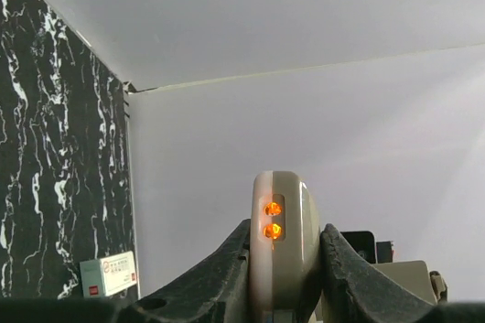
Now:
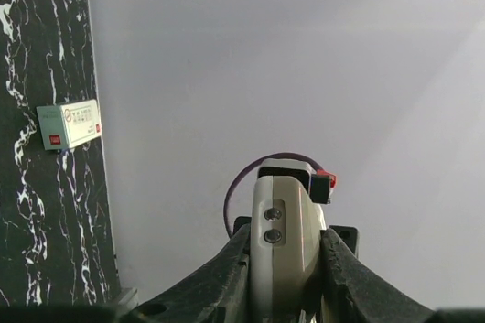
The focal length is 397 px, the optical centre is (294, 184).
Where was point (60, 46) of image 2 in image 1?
[104, 208]
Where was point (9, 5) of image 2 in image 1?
[65, 181]
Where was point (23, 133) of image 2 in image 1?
[66, 286]
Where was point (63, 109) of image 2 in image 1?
[102, 261]
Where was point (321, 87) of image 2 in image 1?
[338, 216]
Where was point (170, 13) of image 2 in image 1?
[198, 170]
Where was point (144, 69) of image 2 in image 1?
[176, 220]
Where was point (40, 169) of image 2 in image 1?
hidden
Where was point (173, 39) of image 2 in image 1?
[201, 191]
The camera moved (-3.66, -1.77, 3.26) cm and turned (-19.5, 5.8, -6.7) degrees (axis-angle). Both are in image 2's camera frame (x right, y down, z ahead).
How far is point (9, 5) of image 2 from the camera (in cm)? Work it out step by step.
Match in image 1: (65, 181)
Lens distortion: too large to triangulate
Estimated depth ≈ 45.1 cm
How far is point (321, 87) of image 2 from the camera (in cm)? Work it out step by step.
Match in image 1: (338, 216)
Lens distortion: small
Corrected for the turn = (338, 216) rotated by (19.5, -5.8, 6.7) degrees = (302, 82)
Disparity in x = 302 − 321 = -19 px
Pixels from centre = 302 − 294 = 8 px
Depth = (focal length × move right − pixels from centre × move ahead) ÷ disparity = (397 × (-3.66) − 8 × 3.26) ÷ (-19) = (-1453.02 − 26.08) ÷ (-19) = -1479.1 ÷ (-19) = 77.8 cm
